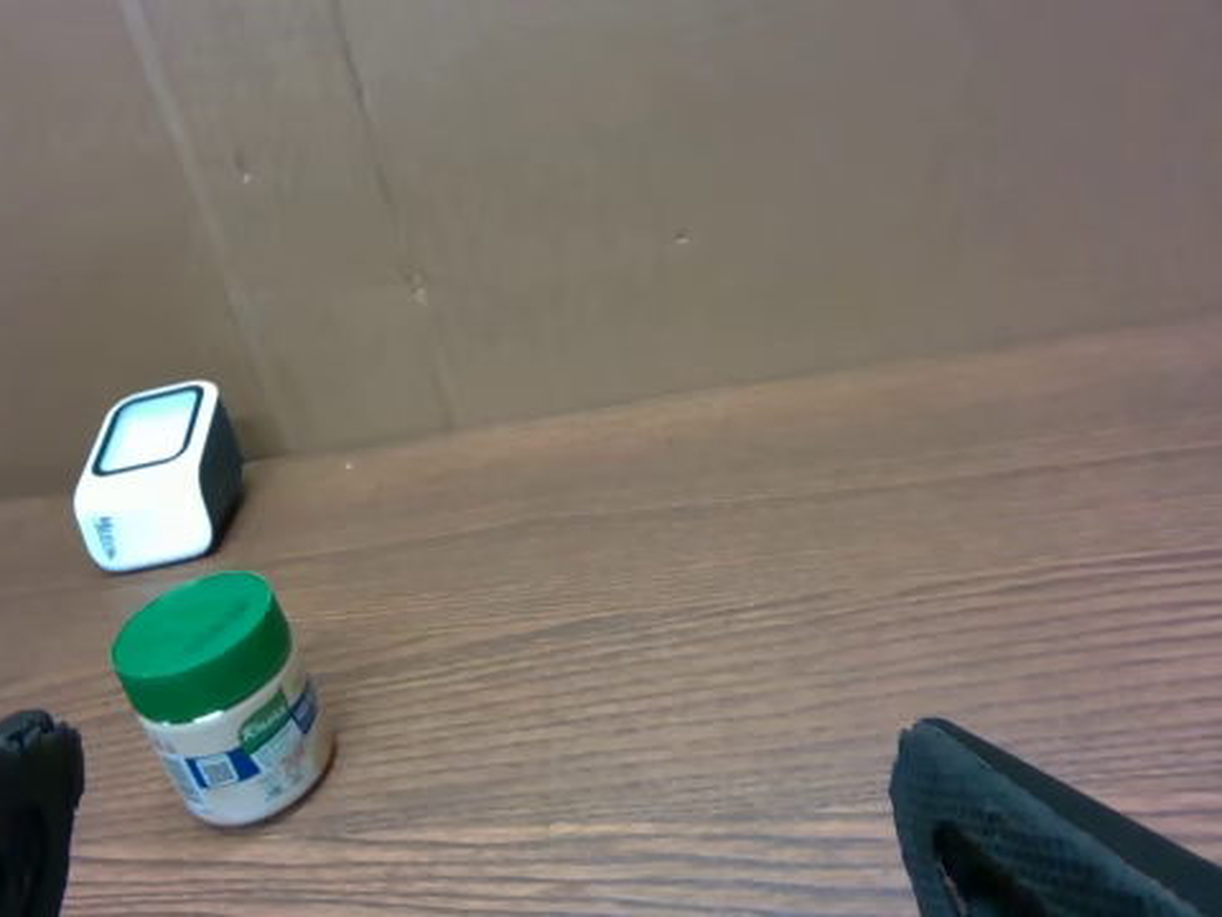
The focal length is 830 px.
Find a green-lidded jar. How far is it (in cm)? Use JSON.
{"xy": [207, 661], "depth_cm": 30.2}
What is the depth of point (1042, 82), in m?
0.496
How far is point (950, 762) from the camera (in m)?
0.083
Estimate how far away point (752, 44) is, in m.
0.508
